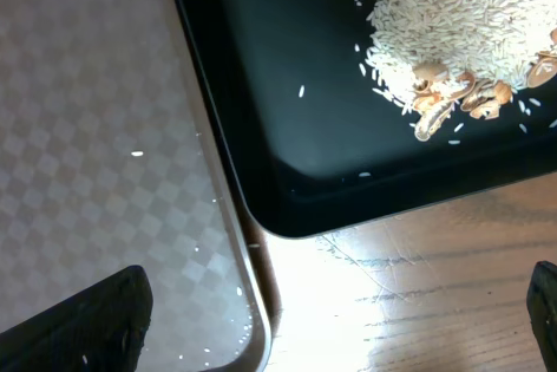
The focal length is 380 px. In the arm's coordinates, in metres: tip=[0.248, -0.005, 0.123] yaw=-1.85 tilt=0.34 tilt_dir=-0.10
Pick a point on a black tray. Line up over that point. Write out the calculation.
Black tray: pixel (276, 25)
Going straight down, the gripper lands at: (346, 196)
Offset right in the picture ≈ -0.040 m
Offset up in the picture ≈ 0.098 m
Picture right, in the arm's axes = (cos(yaw), sin(yaw)) = (cos(-1.85), sin(-1.85)) = (-0.276, -0.961)
Picture up, in the arm's axes = (-sin(yaw), cos(yaw)) = (0.961, -0.276)
Move = offset right × picture right + offset up × picture up = -0.040 × (-0.276, -0.961) + 0.098 × (0.961, -0.276) = (0.105, 0.011) m
Target = tip + move = (0.248, -0.005) + (0.105, 0.011) = (0.353, 0.006) m
Distance to move = √(0.105² + 0.011²) = 0.106 m
Lined up to begin with (within 0.02 m)? 0.106 ≥ 0.02, so no
